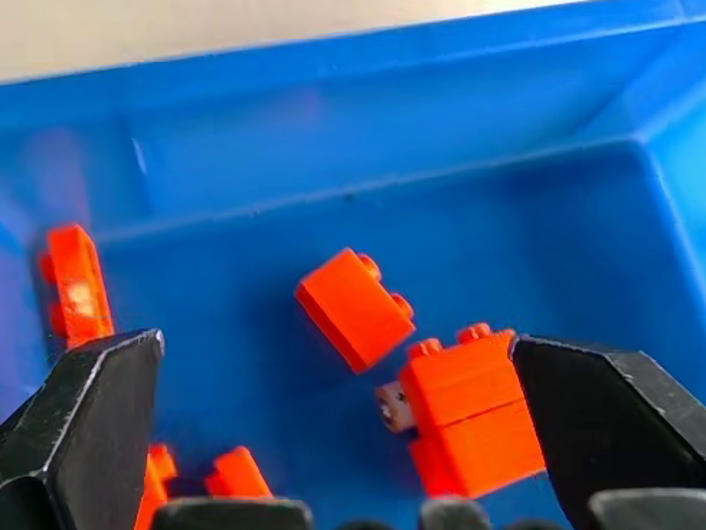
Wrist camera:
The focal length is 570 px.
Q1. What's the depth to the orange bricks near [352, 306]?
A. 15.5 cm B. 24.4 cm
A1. A. 15.5 cm

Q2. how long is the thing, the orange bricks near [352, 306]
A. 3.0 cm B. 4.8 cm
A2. A. 3.0 cm

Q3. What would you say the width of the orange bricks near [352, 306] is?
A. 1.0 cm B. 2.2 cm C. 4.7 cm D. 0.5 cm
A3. B. 2.2 cm

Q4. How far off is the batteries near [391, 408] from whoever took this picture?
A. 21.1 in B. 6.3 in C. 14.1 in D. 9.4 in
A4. B. 6.3 in

